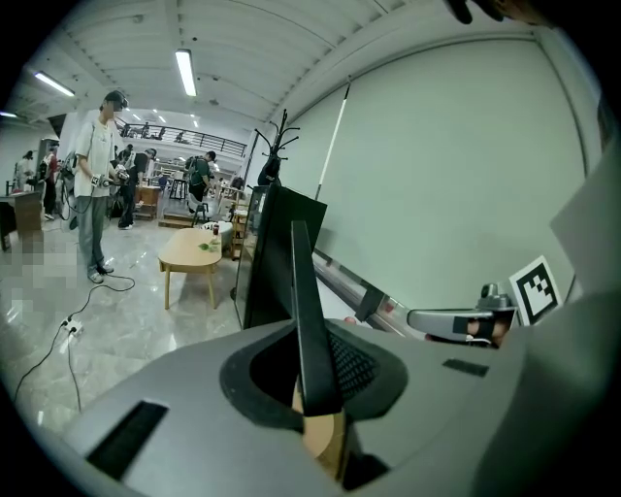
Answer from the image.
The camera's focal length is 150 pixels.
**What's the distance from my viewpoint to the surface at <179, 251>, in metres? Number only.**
0.923

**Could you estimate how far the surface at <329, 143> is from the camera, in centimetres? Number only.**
128.5

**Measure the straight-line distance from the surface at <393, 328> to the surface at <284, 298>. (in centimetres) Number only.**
77.6

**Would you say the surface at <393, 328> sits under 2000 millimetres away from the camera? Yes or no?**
yes

